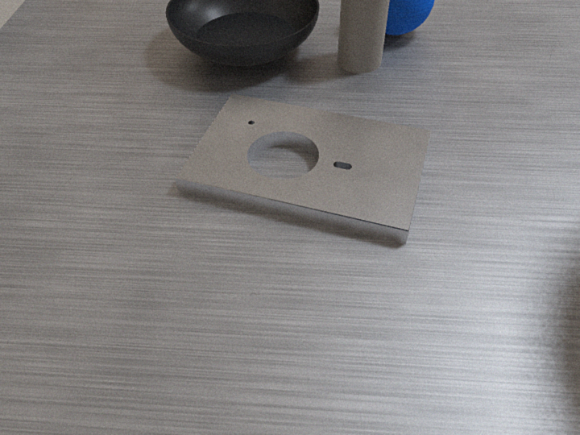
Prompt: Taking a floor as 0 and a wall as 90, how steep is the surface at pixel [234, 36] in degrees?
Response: 0 deg.

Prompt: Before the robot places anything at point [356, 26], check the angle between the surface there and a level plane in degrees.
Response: 90 deg.

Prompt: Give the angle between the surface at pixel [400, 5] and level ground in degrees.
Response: 77 deg.

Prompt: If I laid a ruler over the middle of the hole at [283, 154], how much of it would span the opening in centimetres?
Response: 4 centimeters.

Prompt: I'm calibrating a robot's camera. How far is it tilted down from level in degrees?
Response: 48 deg.

